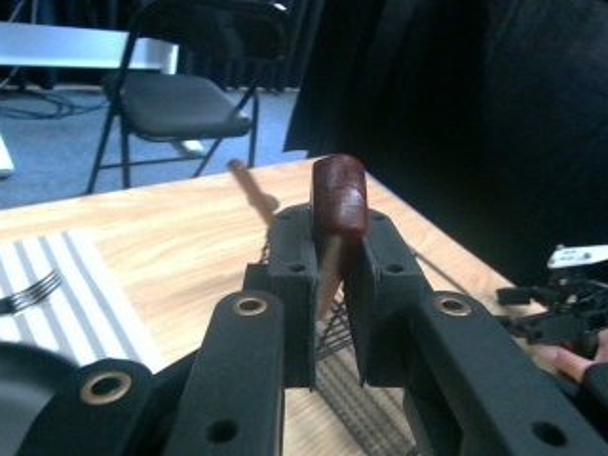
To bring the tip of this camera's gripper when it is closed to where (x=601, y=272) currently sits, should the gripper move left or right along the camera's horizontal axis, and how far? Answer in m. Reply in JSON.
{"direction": "right", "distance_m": 0.800}

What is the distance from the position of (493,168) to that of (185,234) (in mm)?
1129

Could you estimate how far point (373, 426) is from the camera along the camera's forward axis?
0.376m

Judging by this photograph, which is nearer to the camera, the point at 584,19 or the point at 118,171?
the point at 584,19

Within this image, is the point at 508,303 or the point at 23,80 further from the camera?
the point at 23,80

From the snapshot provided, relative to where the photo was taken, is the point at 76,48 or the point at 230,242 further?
the point at 76,48

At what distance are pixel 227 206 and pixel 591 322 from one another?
0.457 m

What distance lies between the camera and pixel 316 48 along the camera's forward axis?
1.560m

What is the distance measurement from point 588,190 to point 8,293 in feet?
4.306

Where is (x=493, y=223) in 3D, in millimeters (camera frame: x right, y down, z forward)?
(610, -15, 1353)

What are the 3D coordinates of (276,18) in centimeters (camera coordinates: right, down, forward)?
(-7.0, -52.6, 102.3)

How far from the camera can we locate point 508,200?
51.39 inches

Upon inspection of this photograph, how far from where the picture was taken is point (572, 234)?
118.4cm

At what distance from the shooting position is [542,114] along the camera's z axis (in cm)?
120.5

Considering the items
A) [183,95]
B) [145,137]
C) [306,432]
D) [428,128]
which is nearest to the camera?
[306,432]

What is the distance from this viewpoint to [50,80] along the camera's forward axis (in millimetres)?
1918

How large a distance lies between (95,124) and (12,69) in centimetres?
46.2

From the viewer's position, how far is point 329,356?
0.424 meters

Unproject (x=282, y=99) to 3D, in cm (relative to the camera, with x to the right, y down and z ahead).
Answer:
(-14.5, -83.9, 268.3)

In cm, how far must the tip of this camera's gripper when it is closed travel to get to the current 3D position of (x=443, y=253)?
57.7

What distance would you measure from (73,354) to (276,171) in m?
0.440

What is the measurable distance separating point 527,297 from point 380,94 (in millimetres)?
1223

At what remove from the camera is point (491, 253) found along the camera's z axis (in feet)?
4.499

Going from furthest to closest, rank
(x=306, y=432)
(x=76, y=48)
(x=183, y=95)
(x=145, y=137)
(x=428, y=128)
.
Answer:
(x=76, y=48), (x=428, y=128), (x=183, y=95), (x=145, y=137), (x=306, y=432)

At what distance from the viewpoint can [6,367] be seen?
30.1cm

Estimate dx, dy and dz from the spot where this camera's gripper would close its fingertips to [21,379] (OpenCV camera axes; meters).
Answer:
(-0.220, 0.108, 0.188)

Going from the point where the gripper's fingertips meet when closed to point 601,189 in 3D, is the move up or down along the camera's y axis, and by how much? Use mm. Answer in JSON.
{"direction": "up", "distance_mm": 110}
